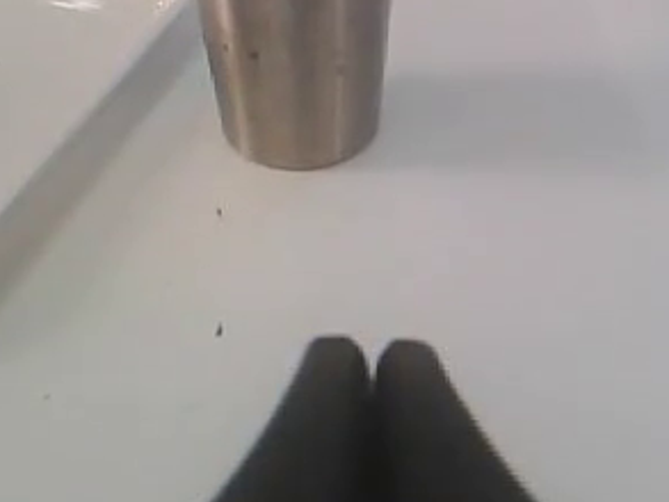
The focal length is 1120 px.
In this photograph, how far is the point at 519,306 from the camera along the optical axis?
1.172 ft

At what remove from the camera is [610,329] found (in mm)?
349

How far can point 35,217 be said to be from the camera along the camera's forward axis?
1.303ft

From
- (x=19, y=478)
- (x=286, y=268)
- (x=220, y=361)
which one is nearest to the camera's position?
(x=19, y=478)

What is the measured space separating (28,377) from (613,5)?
31.6 centimetres

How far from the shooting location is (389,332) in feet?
1.15

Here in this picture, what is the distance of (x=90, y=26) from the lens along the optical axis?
500 mm

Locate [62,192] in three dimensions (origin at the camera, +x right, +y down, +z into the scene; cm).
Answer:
(-9.8, -2.1, 40.7)

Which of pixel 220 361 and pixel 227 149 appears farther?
pixel 227 149

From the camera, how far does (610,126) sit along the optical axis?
1.424 ft

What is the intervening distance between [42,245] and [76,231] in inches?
0.48

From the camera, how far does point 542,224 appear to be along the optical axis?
0.39 meters

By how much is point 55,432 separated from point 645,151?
23.5 cm

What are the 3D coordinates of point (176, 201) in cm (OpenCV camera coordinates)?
(-5.6, -1.8, 40.2)

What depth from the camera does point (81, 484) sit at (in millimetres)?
309

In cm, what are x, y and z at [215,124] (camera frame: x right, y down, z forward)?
(-4.7, -5.0, 44.0)

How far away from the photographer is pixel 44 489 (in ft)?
1.01

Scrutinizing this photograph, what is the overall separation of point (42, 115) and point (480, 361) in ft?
0.69

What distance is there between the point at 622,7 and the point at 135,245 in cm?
26.0

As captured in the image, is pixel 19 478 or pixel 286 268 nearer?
pixel 19 478

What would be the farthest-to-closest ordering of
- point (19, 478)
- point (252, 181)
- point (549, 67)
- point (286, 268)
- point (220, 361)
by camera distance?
point (549, 67) → point (252, 181) → point (286, 268) → point (220, 361) → point (19, 478)

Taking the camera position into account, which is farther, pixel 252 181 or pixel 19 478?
pixel 252 181

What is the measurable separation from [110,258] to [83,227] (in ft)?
0.07
